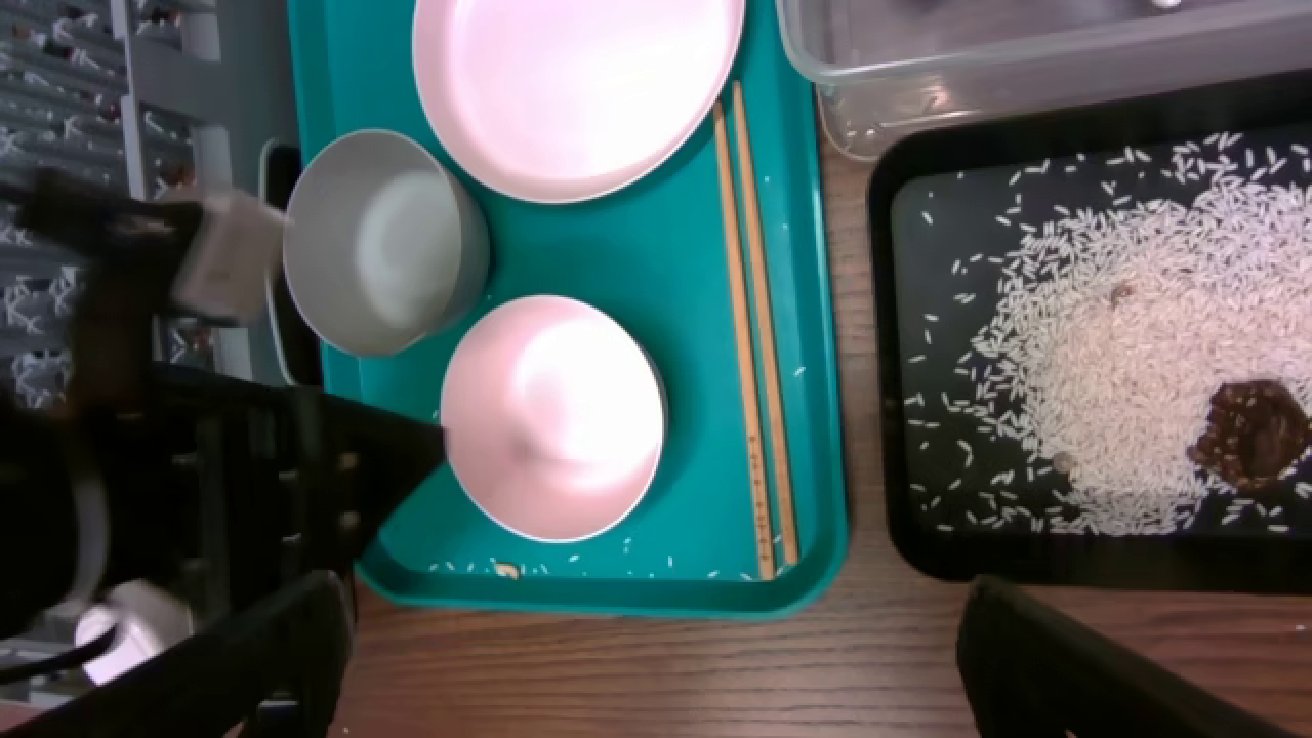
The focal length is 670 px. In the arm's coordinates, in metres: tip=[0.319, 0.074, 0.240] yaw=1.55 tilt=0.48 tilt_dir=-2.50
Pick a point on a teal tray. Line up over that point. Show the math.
Teal tray: at (622, 253)
Spot straight below the gripper: (803, 412)
Offset right in the picture ~ -0.096 m
Offset up in the picture ~ 0.080 m
Picture right, in the arm's axes = (cos(yaw), sin(yaw)) = (cos(1.55), sin(1.55)) = (0.021, 1.000)
Picture up, in the arm's axes = (-sin(yaw), cos(yaw)) = (-1.000, 0.021)
Move = offset right * picture right + offset up * picture up = -0.096 * (0.021, 1.000) + 0.080 * (-1.000, 0.021) = (-0.082, -0.094) m
Goal = tip + move = (0.319, 0.074) + (-0.082, -0.094) = (0.237, -0.020) m
Length of the move = sqrt((-0.082)**2 + (-0.094)**2) = 0.125 m
Lined up before moving (within 0.02 m)? 0.125 >= 0.02, so no
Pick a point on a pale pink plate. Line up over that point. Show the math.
Pale pink plate: at (570, 85)
Spot straight below the gripper: (803, 412)
Offset right in the picture ~ -0.125 m
Offset up in the picture ~ 0.170 m
Picture right, in the arm's axes = (cos(yaw), sin(yaw)) = (cos(1.55), sin(1.55)) = (0.021, 1.000)
Picture up, in the arm's axes = (-sin(yaw), cos(yaw)) = (-1.000, 0.021)
Move = offset right * picture right + offset up * picture up = -0.125 * (0.021, 1.000) + 0.170 * (-1.000, 0.021) = (-0.173, -0.121) m
Goal = tip + move = (0.319, 0.074) + (-0.173, -0.121) = (0.146, -0.047) m
Length of the move = sqrt((-0.173)**2 + (-0.121)**2) = 0.211 m
Lined up before moving (within 0.02 m)? 0.211 >= 0.02, so no
